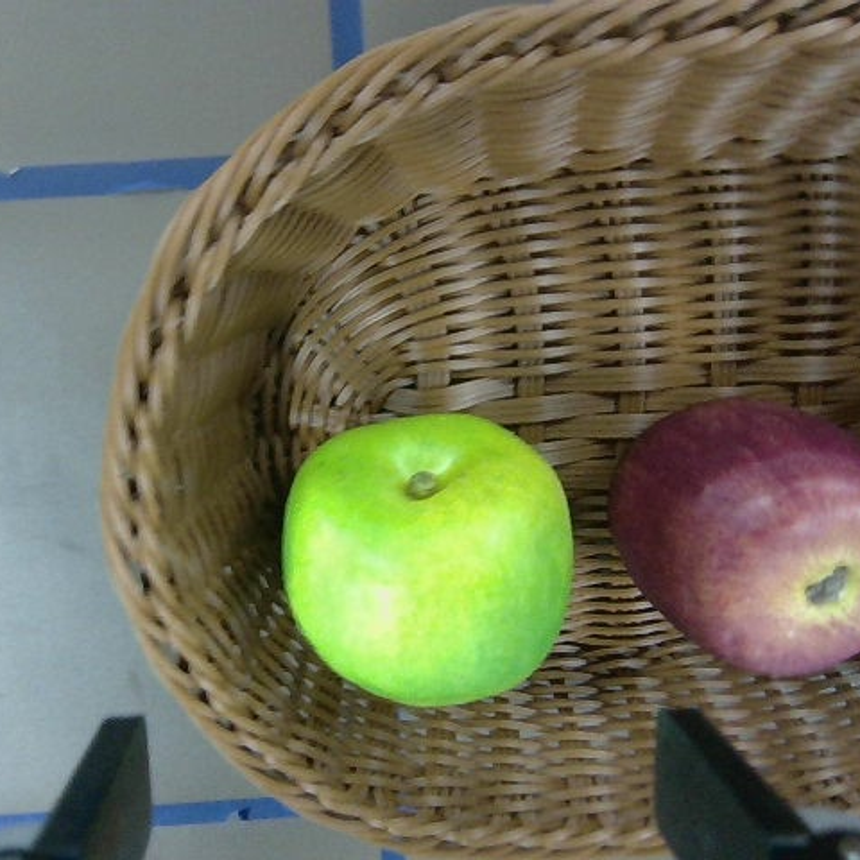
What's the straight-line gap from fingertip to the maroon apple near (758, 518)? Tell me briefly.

The gap from the gripper tips to the maroon apple near (758, 518) is around 4.8in.

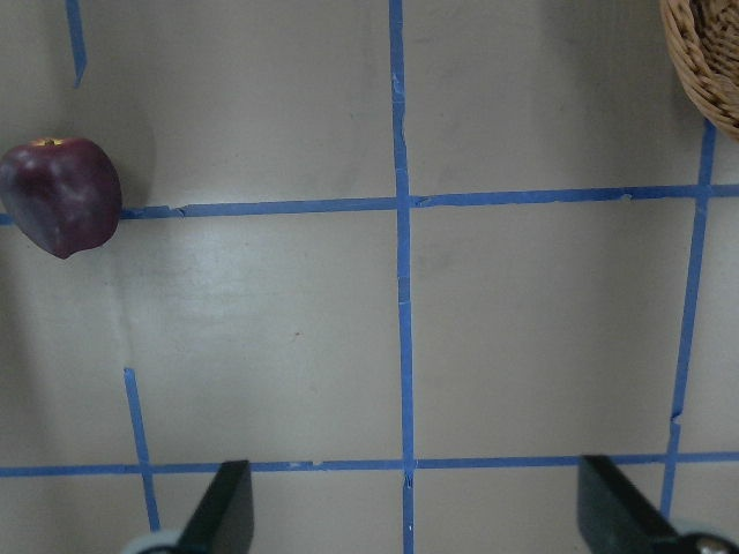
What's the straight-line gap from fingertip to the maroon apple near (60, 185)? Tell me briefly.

The gap from the gripper tips to the maroon apple near (60, 185) is around 12.9in.

